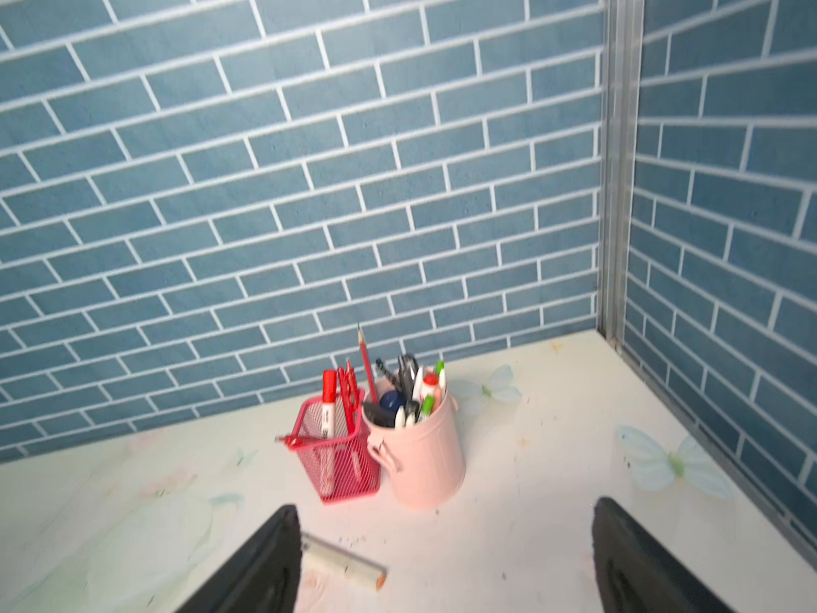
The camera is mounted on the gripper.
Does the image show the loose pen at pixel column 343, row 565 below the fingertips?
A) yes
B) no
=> A) yes
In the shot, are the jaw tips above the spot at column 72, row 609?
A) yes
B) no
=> A) yes
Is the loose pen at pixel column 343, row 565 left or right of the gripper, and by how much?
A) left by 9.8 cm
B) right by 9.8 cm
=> A) left by 9.8 cm
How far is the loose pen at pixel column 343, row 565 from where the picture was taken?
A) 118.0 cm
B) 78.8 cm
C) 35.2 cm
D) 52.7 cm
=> C) 35.2 cm
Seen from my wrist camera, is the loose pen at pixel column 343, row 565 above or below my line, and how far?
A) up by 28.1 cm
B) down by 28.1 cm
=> B) down by 28.1 cm
